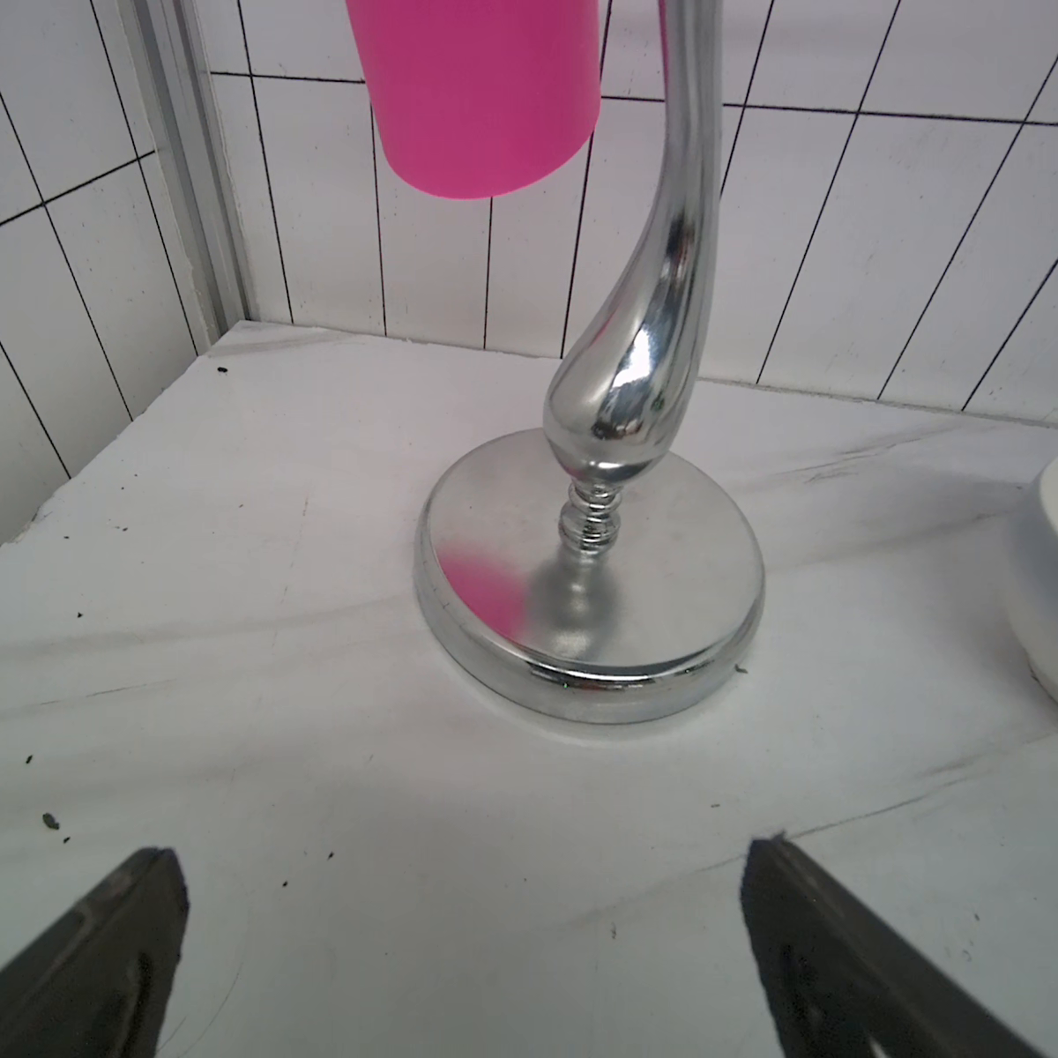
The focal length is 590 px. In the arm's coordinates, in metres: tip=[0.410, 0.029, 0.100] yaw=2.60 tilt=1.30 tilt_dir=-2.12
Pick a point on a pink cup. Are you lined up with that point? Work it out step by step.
Pink cup: at (476, 93)
Going straight down, the gripper lands at: (438, 1012)
Error right in the image ≈ 0.006 m
Error up in the image ≈ 0.178 m
Image right, in the arm's axes = (cos(yaw), sin(yaw)) = (cos(2.60), sin(2.60)) = (-0.857, 0.516)
Image up, in the arm's axes = (-sin(yaw), cos(yaw)) = (-0.516, -0.857)
Move = error right * image right + error up * image up = 0.006 * (-0.857, 0.516) + 0.178 * (-0.516, -0.857) = (-0.097, -0.149) m
New position = tip + move = (0.410, 0.029) + (-0.097, -0.149) = (0.313, -0.120) m
Length of the move = sqrt((-0.097)^2 + (-0.149)^2) = 0.178 m
Lined up (within 0.02 m)? 0.178 >= 0.02, so no
